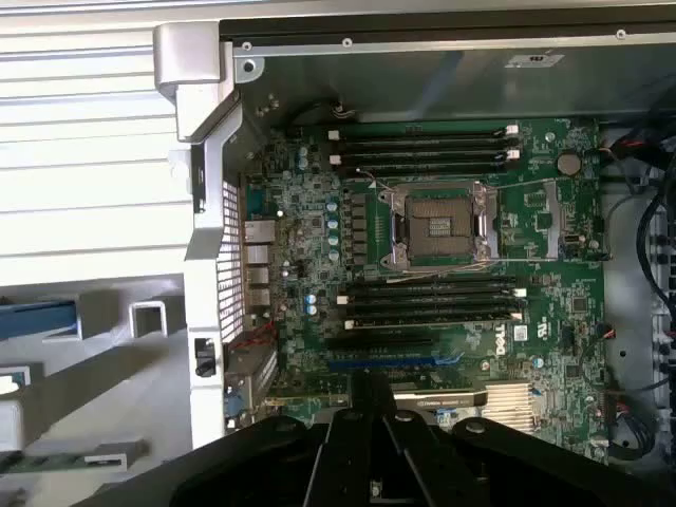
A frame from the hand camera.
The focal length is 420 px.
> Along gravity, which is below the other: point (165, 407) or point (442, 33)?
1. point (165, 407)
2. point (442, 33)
1
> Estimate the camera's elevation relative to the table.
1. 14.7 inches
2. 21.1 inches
1
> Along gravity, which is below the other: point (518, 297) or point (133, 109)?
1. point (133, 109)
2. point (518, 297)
1
